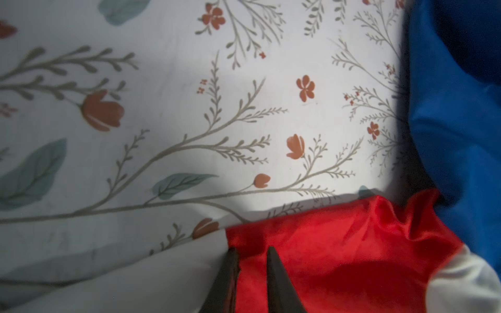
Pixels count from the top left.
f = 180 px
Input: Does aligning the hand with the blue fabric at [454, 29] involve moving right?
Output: yes
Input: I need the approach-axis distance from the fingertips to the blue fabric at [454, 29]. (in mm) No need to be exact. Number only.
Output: 120
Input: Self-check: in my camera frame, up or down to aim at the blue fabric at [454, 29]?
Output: up
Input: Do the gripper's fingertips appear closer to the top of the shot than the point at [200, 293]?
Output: yes
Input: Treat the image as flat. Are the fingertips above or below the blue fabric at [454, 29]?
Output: below
